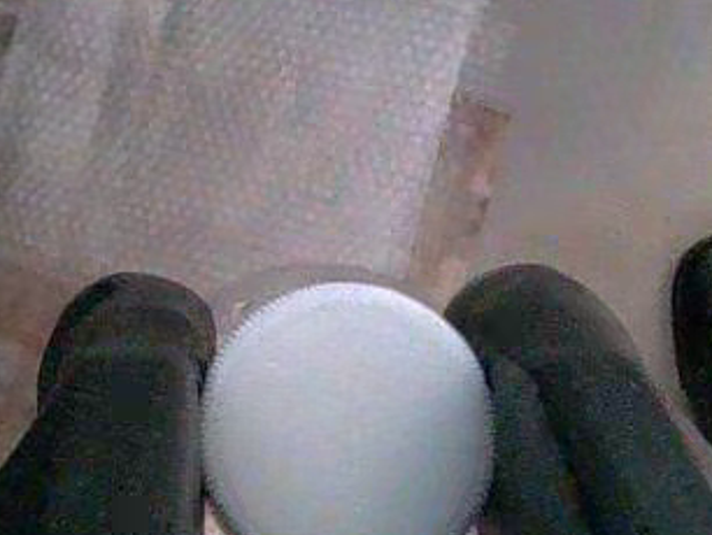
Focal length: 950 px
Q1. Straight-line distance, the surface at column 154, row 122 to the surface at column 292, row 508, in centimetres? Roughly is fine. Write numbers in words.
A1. Sixty-one centimetres.

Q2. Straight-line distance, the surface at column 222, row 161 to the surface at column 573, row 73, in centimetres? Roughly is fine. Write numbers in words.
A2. Twenty-four centimetres.

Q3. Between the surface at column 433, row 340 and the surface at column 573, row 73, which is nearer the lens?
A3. The surface at column 433, row 340.

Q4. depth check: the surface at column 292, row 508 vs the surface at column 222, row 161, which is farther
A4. The surface at column 222, row 161.

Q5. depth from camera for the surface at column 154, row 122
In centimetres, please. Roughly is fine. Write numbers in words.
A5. Sixty-six centimetres.

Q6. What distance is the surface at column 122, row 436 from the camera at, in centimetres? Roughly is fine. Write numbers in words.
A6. Seven centimetres.

